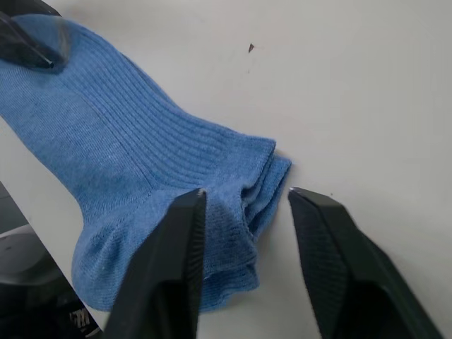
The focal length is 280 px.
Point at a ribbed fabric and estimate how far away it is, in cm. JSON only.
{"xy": [123, 147], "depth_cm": 14.8}
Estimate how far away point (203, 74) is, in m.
0.168
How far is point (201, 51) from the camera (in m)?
0.176
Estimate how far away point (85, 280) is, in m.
0.116
